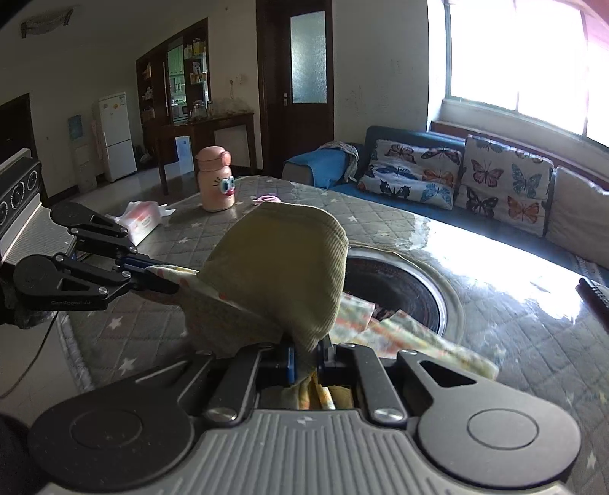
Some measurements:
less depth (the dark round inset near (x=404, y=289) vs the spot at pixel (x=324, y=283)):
the spot at pixel (x=324, y=283)
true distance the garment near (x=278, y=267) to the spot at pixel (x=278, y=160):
295.8 centimeters
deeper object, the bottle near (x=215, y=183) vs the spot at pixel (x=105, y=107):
the spot at pixel (x=105, y=107)
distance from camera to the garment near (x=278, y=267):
12.9 centimeters
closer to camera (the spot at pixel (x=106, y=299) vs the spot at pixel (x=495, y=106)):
the spot at pixel (x=106, y=299)
